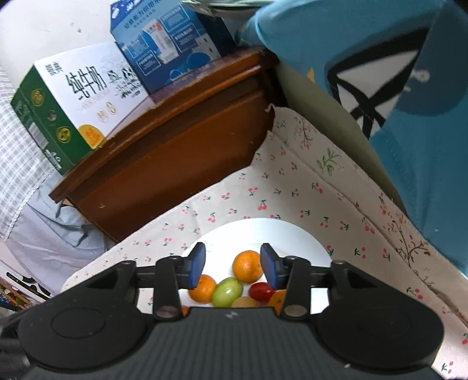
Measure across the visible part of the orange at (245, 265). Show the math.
Real span ≈ 3.4 cm
Edge pixels: (243, 251), (249, 284)
Span in pixels = √((249 - 243)² + (284 - 251)²) = 34 px
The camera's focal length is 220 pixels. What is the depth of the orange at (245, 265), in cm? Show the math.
Distance from the camera = focal length × real span / span in pixels = 220 × 3.4 / 34 = 22.0 cm
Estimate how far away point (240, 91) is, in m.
0.292
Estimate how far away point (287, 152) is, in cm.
27.5
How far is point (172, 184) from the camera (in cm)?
38.1
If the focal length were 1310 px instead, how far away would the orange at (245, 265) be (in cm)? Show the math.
Distance from the camera = focal length × real span / span in pixels = 1310 × 3.4 / 34 = 131.0 cm
